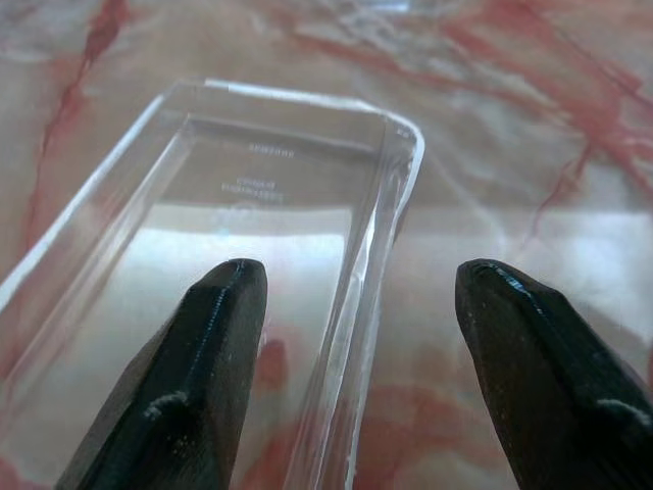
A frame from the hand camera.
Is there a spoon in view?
No, there isn't.
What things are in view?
A clear plastic container and two dark gripper fingers over a marble-patterned surface.
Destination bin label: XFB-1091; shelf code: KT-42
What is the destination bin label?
XFB-1091
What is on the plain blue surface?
The surface isn't plain blue; it's marbled with reddish veins.
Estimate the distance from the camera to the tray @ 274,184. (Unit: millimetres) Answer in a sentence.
From where the picture was taken, the tray @ 274,184 is about 145 mm away.
